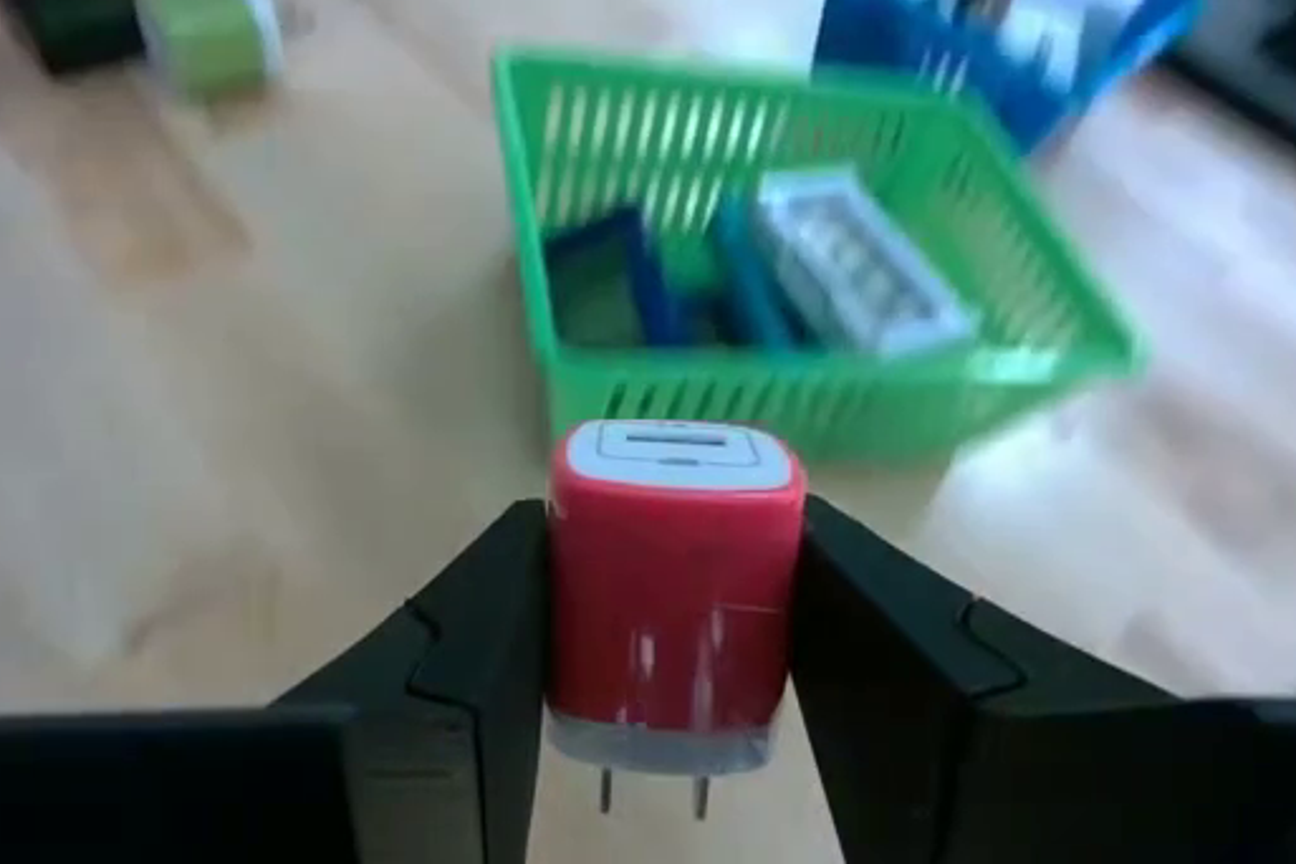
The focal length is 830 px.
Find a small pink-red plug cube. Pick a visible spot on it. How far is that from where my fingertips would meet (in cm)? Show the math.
Where the fingertips would meet: at (683, 541), depth ≈ 10.9 cm
Small pink-red plug cube: at (678, 597), depth ≈ 9.1 cm
Ahead = object depth - fingertip depth = 9.1 - 10.9 = -1.8 cm
Right of the fingertips ≈ -0.2 cm
Down from the fingertips ≈ 0.3 cm
Distance = √(ahead² + right² + down²) = √((-1.8)² + (-0.2)² + 0.3²) = 1.8 cm
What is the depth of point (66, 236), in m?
0.228
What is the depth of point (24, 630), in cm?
16.9
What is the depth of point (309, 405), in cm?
21.3
